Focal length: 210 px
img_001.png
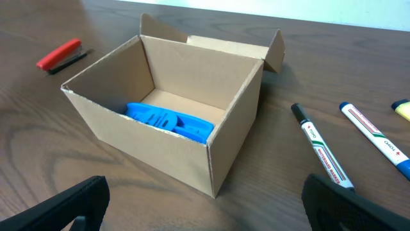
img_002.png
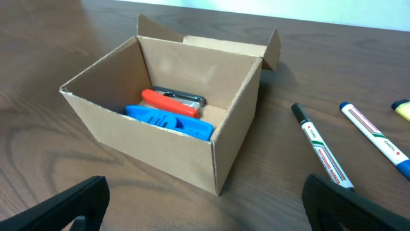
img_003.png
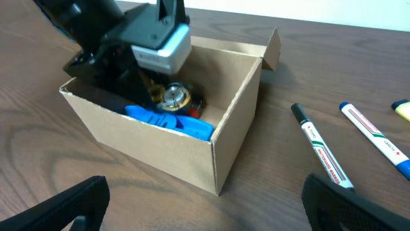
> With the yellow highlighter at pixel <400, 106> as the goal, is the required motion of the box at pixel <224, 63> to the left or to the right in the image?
right
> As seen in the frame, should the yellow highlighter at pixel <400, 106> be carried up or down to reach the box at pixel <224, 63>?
up
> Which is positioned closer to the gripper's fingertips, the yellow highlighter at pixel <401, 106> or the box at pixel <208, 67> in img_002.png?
box
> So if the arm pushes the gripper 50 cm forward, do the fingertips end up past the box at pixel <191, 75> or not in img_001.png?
Yes.
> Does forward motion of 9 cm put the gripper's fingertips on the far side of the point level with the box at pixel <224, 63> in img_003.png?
No.
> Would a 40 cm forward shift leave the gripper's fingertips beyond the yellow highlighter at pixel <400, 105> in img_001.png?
Yes.
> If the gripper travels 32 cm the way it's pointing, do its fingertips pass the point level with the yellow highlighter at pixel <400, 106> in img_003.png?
Yes.
